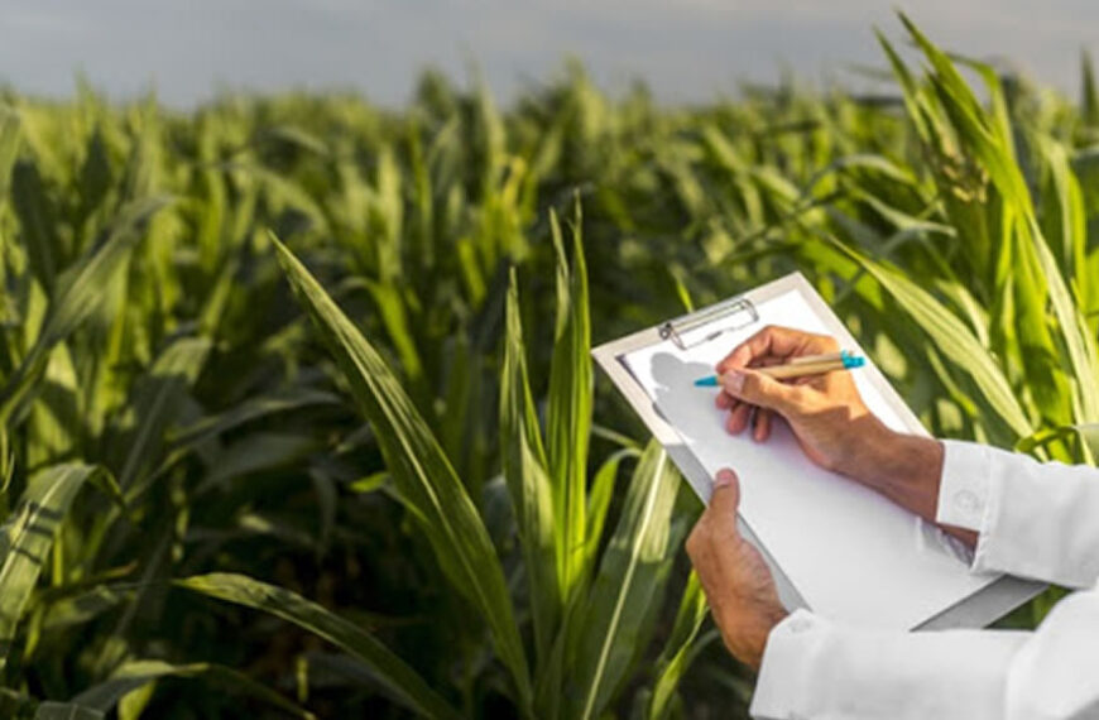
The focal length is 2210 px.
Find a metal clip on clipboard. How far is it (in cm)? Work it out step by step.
Location: (709, 322)
Edge pixels: (661, 337), (754, 308)
Apparent size = sqrt((754 - 661)**2 + (337 - 308)**2) = 97 px
Real size ~ 7.7 cm
Depth = focal length * real size / apparent size = 2210 * 7.7 / 97 = 175.4 cm
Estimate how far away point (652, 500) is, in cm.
191.6
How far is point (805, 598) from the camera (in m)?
1.610
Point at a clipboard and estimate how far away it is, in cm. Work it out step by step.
Location: (697, 474)
Edge pixels: (656, 326), (1004, 614)
Apparent size = sqrt((1004 - 656)**2 + (614 - 326)**2) = 452 px
Real size ~ 34.2 cm
Depth = focal length * real size / apparent size = 2210 * 34.2 / 452 = 167.2 cm
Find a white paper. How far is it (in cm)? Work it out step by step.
Location: (810, 498)
Edge pixels: (666, 341), (931, 617)
Apparent size = sqrt((931 - 666)**2 + (617 - 341)**2) = 383 px
Real size ~ 28.6 cm
Depth = focal length * real size / apparent size = 2210 * 28.6 / 383 = 165.0 cm
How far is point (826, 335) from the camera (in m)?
1.735
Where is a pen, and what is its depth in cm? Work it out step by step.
Location: (800, 368)
Edge pixels: (695, 383), (863, 358)
Apparent size = sqrt((863 - 695)**2 + (383 - 358)**2) = 170 px
Real size ~ 13.0 cm
Depth = focal length * real size / apparent size = 2210 * 13.0 / 170 = 169.0 cm
